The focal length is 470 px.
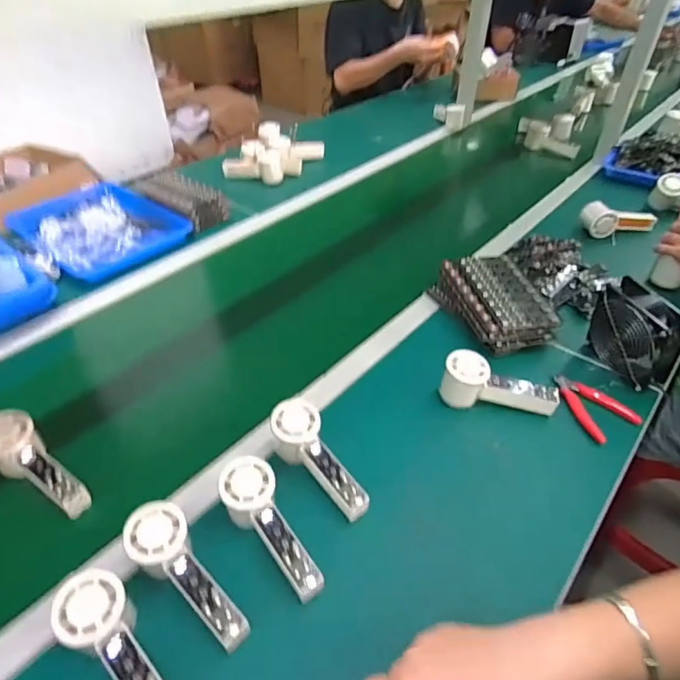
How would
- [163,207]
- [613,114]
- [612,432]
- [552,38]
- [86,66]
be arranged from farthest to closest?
[86,66] → [552,38] → [613,114] → [163,207] → [612,432]

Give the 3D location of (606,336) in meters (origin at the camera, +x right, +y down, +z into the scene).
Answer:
(0.383, -0.003, 0.674)

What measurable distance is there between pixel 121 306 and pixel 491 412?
618 mm

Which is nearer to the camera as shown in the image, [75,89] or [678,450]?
[678,450]

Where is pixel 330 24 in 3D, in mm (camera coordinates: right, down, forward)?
(-30, -1107, 1729)

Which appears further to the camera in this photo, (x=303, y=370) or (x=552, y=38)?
(x=552, y=38)

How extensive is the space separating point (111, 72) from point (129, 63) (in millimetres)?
96

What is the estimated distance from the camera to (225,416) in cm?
84.1

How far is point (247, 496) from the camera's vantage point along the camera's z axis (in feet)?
1.58

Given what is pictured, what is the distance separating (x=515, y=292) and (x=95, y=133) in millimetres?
2488

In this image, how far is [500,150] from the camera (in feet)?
6.12

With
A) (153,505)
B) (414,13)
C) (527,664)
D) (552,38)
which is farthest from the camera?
(552,38)

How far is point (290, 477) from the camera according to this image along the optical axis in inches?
22.46

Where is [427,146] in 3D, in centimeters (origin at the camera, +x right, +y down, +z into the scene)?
(25.3, -55.6, 139.6)

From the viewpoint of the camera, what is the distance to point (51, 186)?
2.08 meters

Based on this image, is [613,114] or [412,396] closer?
[412,396]

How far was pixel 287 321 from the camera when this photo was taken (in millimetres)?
874

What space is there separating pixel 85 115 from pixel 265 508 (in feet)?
8.47

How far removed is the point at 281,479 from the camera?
0.57 m

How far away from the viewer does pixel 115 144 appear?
2560 mm

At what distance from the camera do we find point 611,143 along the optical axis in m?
1.24

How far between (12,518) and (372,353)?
0.54 m

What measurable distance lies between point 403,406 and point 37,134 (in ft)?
8.13
